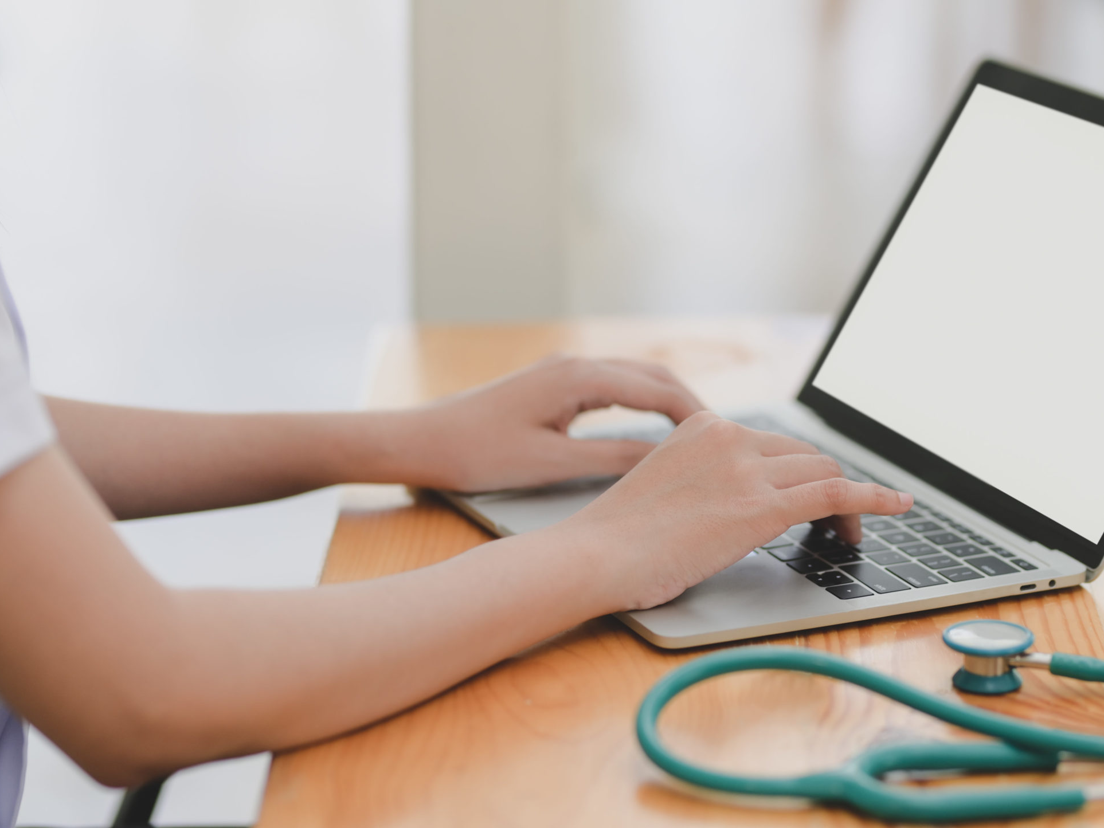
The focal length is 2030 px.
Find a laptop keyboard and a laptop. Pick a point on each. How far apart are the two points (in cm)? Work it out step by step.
Laptop keyboard: pixel (883, 545), depth ≈ 92.6 cm
Laptop: pixel (998, 360), depth ≈ 100.0 cm
Offset in the image plane ≈ 10.6 cm
Depth offset = 100.0 - 92.6 = 7.4 cm
Total distance = sqrt(offset in the image plane^2 + depth offset^2) = sqrt(10.6^2 + 7.4^2) = 12.9 cm
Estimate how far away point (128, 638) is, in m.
0.734
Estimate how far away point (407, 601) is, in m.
0.797
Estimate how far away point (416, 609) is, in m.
0.794
